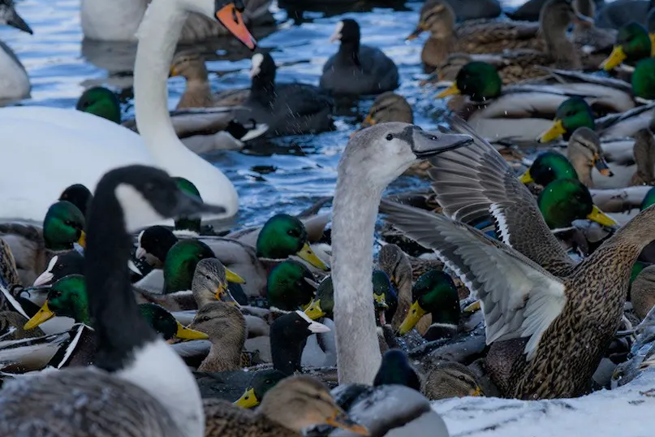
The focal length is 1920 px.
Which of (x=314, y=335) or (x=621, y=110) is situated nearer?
(x=314, y=335)

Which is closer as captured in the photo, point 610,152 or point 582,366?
point 582,366

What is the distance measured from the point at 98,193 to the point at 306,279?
195 inches

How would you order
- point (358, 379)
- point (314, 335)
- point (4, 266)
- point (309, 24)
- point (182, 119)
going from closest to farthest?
point (358, 379), point (314, 335), point (4, 266), point (182, 119), point (309, 24)

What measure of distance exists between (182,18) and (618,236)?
15.6ft

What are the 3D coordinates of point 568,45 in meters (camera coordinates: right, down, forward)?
(1.91, -1.38, 15.21)

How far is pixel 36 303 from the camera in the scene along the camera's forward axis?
986 centimetres

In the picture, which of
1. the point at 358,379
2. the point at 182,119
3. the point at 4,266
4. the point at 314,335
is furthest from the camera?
the point at 182,119

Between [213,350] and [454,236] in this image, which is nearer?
[454,236]

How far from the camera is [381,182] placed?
7.15 m

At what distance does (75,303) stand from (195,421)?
462 cm

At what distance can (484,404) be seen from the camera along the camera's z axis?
6.83 m

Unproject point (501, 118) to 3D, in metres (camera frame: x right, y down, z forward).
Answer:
(1.22, -0.70, 13.45)

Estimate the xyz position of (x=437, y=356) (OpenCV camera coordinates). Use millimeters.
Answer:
(481, 607, 8413)

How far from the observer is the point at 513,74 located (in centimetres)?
1463

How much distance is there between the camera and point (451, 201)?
9.25m

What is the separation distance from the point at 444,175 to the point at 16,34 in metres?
8.57

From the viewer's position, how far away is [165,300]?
32.9 ft

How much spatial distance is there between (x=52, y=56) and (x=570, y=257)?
7.59m

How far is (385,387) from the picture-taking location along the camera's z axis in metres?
5.98

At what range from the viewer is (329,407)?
565 cm

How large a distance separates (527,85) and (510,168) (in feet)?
15.3

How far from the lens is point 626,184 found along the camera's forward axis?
12.4m
